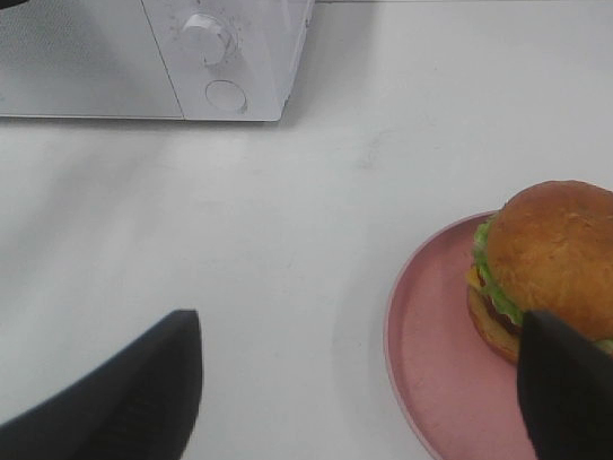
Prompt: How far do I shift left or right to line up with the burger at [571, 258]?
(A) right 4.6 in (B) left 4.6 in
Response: A

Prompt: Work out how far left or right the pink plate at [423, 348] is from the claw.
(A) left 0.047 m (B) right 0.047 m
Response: B

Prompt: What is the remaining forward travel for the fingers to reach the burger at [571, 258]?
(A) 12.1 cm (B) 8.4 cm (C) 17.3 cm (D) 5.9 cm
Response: C

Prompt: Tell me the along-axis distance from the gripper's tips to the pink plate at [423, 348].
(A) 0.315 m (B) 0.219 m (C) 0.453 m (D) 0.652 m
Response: B

